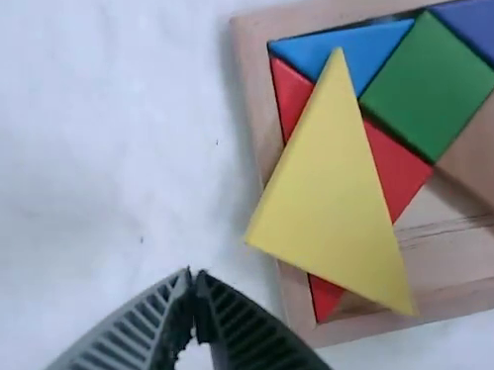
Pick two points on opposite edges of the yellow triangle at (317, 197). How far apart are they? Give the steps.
Real size ≈ 4.3 cm
Opposite edges: (251, 217), (379, 180)
Apparent size = √((379 - 251)² + (217 - 180)²) = 133 px
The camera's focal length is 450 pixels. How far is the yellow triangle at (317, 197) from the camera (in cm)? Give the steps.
Depth = focal length · real size / apparent size = 450 · 4.3 / 133 = 14.5 cm
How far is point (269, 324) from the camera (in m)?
0.106
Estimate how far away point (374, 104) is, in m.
0.138
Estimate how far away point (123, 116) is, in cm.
14.2
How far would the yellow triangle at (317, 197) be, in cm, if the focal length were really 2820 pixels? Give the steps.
Depth = focal length · real size / apparent size = 2820 · 4.3 / 133 = 91.2 cm
